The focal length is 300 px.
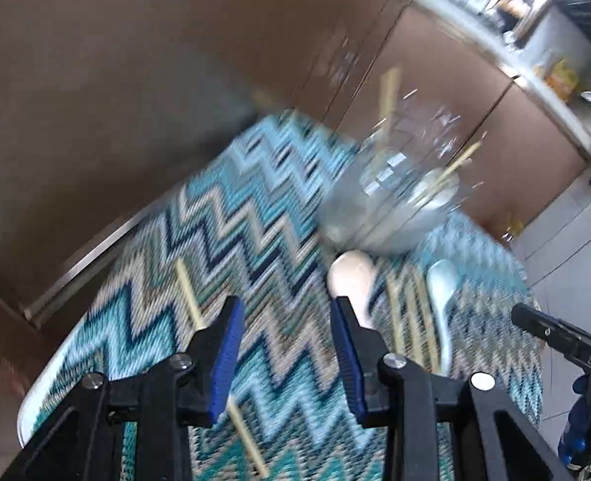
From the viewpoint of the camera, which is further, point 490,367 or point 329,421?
point 490,367

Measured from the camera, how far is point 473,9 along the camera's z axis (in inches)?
36.27

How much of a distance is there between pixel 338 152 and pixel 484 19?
1327mm

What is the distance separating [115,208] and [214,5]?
214mm

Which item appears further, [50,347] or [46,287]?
[50,347]

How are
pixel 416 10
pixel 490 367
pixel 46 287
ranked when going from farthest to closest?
1. pixel 416 10
2. pixel 490 367
3. pixel 46 287

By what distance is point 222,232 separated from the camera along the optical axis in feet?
0.949

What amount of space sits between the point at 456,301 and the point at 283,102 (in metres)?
0.425

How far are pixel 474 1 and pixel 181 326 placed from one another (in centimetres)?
165.5

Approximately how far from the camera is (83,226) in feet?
0.761

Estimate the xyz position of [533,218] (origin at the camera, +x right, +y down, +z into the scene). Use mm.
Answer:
(992, -73, 960)

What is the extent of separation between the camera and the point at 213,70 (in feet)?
0.849

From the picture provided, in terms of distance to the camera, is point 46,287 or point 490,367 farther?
point 490,367

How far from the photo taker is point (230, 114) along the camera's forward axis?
0.359m

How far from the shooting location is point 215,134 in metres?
0.361

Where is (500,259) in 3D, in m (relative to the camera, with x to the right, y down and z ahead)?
(0.392, 0.041, 0.480)

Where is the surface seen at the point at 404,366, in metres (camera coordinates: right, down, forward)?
(0.030, 0.035, 0.075)

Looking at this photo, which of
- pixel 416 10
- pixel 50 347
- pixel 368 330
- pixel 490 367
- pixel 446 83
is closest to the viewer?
pixel 368 330

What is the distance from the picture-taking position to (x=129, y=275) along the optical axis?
8.67 inches

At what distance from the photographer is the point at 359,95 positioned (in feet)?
3.446

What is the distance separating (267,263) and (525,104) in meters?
1.065

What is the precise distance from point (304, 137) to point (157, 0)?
0.315 metres

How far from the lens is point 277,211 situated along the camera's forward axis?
33.4cm
